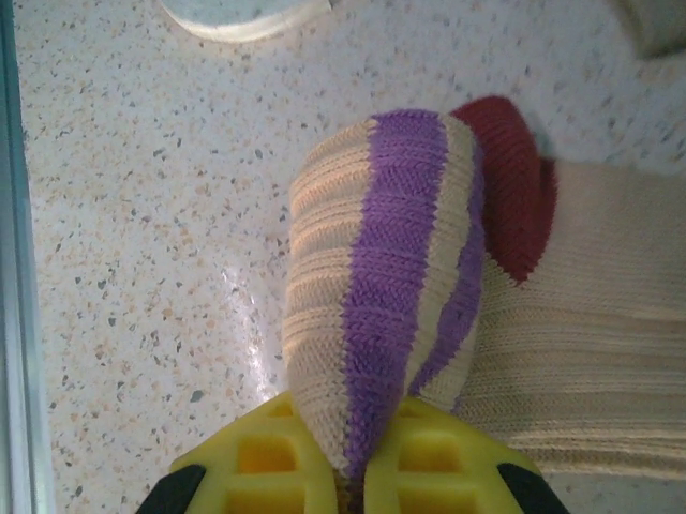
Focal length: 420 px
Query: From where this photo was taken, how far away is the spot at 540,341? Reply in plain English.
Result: Somewhere near 4.4 in.
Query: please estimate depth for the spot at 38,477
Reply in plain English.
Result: Maybe 5.9 in.
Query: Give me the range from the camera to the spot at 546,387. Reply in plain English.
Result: Depth: 4.3 in.
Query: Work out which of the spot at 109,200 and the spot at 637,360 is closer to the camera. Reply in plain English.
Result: The spot at 637,360 is in front.
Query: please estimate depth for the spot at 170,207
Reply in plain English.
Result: About 6.5 in.
